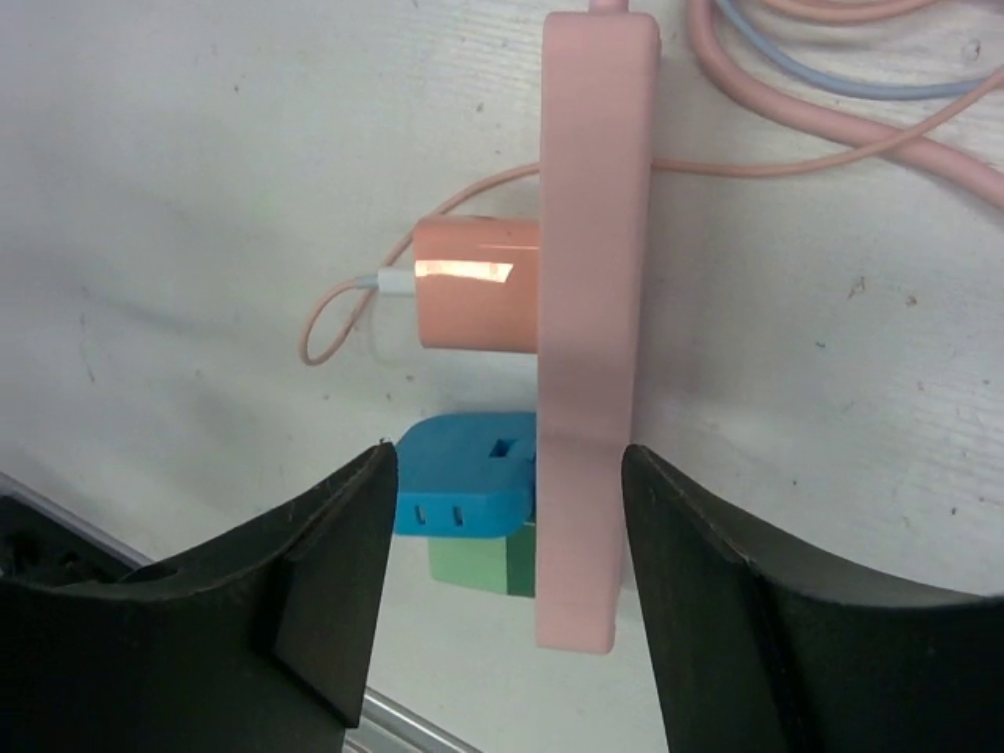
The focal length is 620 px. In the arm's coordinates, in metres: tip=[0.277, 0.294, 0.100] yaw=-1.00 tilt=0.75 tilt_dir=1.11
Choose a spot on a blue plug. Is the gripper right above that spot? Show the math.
Blue plug: at (465, 469)
Going straight down, the gripper lands at: (565, 419)
Error right in the image: about -0.037 m
Error up in the image: about -0.025 m
Image right, in the arm's axes = (cos(yaw), sin(yaw)) = (cos(-1.00), sin(-1.00)) = (0.540, -0.841)
Image up, in the arm's axes = (-sin(yaw), cos(yaw)) = (0.841, 0.540)
Move = error right * image right + error up * image up = -0.037 * (0.540, -0.841) + (-0.025) * (0.841, 0.540) = (-0.041, 0.018) m
Goal = tip + move = (0.277, 0.294) + (-0.041, 0.018) = (0.236, 0.312) m
Distance to move = sqrt((-0.041)^2 + 0.018^2) = 0.045 m
Lined up (within 0.02 m)? 0.045 >= 0.02, so no
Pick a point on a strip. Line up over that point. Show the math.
Strip: at (593, 236)
Going straight down, the gripper lands at: (565, 419)
Error right in the image: about 0.008 m
Error up in the image: about 0.052 m
Image right, in the arm's axes = (cos(yaw), sin(yaw)) = (cos(-1.00), sin(-1.00)) = (0.540, -0.841)
Image up, in the arm's axes = (-sin(yaw), cos(yaw)) = (0.841, 0.540)
Move = error right * image right + error up * image up = 0.008 * (0.540, -0.841) + 0.052 * (0.841, 0.540) = (0.048, 0.021) m
Goal = tip + move = (0.277, 0.294) + (0.048, 0.021) = (0.325, 0.315) m
Distance to move = sqrt(0.048^2 + 0.021^2) = 0.052 m
Lined up before moving (within 0.02 m)? 0.052 >= 0.02, so no
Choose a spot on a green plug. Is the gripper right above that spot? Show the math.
Green plug: at (479, 562)
Going straight down, the gripper lands at: (565, 419)
Error right in the image: about -0.038 m
Error up in the image: about -0.065 m
Image right, in the arm's axes = (cos(yaw), sin(yaw)) = (cos(-1.00), sin(-1.00)) = (0.540, -0.841)
Image up, in the arm's axes = (-sin(yaw), cos(yaw)) = (0.841, 0.540)
Move = error right * image right + error up * image up = -0.038 * (0.540, -0.841) + (-0.065) * (0.841, 0.540) = (-0.075, -0.003) m
Goal = tip + move = (0.277, 0.294) + (-0.075, -0.003) = (0.202, 0.291) m
Distance to move = sqrt((-0.075)^2 + (-0.003)^2) = 0.075 m
Lined up (within 0.02 m)? 0.075 >= 0.02, so no
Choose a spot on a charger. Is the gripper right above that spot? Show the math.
Charger: at (471, 287)
Going straight down, the gripper lands at: (565, 419)
Error right in the image: about -0.031 m
Error up in the image: about 0.037 m
Image right, in the arm's axes = (cos(yaw), sin(yaw)) = (cos(-1.00), sin(-1.00)) = (0.540, -0.841)
Image up, in the arm's axes = (-sin(yaw), cos(yaw)) = (0.841, 0.540)
Move = error right * image right + error up * image up = -0.031 * (0.540, -0.841) + 0.037 * (0.841, 0.540) = (0.014, 0.046) m
Goal = tip + move = (0.277, 0.294) + (0.014, 0.046) = (0.291, 0.340) m
Distance to move = sqrt(0.014^2 + 0.046^2) = 0.048 m
Lined up (within 0.02 m)? 0.048 >= 0.02, so no
